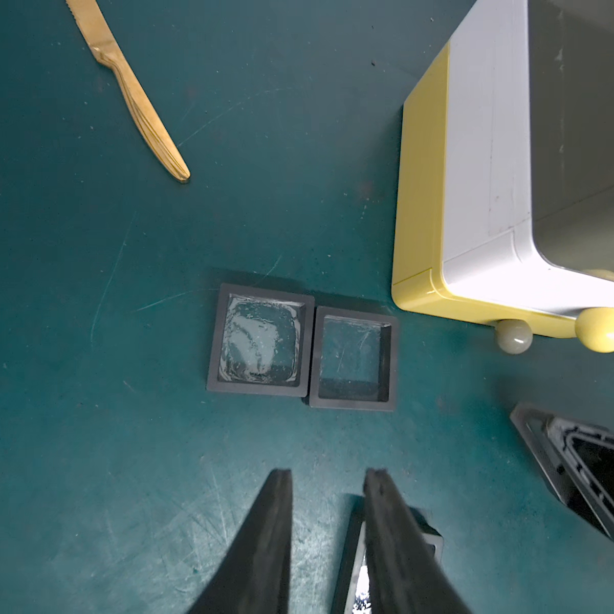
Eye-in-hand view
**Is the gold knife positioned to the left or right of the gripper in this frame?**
Left.

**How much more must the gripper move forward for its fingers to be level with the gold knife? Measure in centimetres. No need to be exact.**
22 cm.

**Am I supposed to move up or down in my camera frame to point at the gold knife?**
Up.

